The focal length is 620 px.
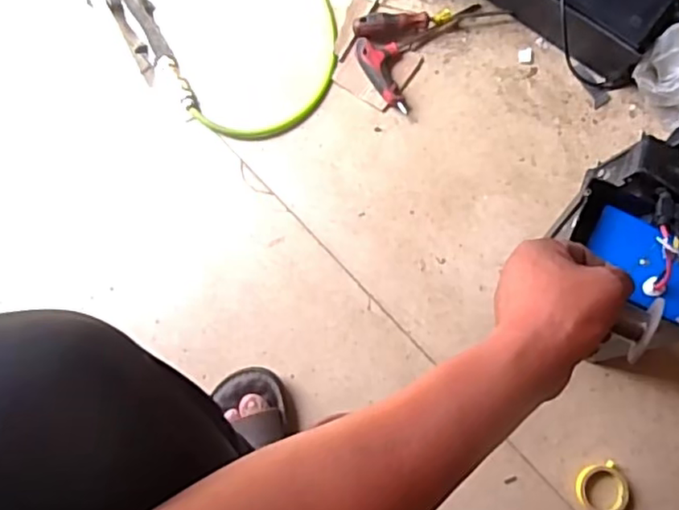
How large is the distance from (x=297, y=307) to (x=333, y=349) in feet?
0.233

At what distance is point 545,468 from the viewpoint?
723mm

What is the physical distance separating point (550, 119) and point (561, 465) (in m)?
0.460

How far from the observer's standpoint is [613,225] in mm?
512

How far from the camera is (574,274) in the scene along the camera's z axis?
381mm

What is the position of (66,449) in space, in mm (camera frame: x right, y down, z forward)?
(-119, 85, 287)

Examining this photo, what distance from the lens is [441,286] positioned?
79.3 centimetres

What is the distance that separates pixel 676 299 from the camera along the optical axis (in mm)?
488

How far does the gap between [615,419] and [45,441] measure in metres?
0.657

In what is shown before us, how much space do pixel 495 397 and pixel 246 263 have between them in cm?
53.0

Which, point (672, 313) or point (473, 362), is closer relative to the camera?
point (473, 362)

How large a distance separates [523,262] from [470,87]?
0.519 metres

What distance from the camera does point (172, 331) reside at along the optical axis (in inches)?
31.92

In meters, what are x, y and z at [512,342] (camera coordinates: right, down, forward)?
(0.101, 0.050, 0.349)

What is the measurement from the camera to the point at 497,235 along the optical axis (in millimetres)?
805

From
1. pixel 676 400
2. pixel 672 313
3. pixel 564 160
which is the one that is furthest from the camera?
pixel 564 160

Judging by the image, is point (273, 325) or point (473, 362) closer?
point (473, 362)

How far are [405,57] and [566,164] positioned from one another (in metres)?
0.274

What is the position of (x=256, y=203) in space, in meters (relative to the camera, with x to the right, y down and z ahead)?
(-0.107, -0.069, 0.840)

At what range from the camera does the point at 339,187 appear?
0.839m

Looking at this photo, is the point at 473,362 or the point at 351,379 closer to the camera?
the point at 473,362

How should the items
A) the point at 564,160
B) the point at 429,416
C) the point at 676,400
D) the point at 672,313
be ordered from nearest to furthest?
the point at 429,416 < the point at 672,313 < the point at 676,400 < the point at 564,160

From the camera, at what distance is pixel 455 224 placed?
31.99 inches
